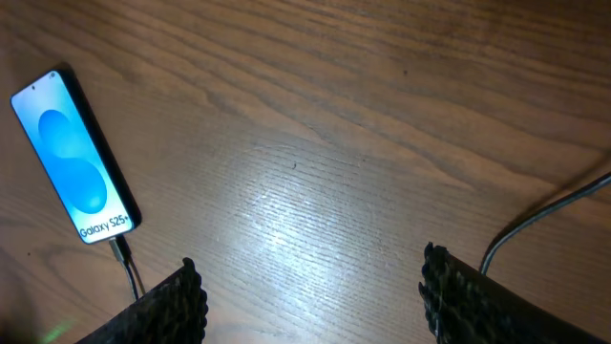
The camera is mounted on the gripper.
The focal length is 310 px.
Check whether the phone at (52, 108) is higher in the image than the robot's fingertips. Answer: yes
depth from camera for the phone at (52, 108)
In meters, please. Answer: 0.275
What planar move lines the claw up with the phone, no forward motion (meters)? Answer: 0.226 left / 0.008 up
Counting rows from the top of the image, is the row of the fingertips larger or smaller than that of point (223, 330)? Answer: smaller
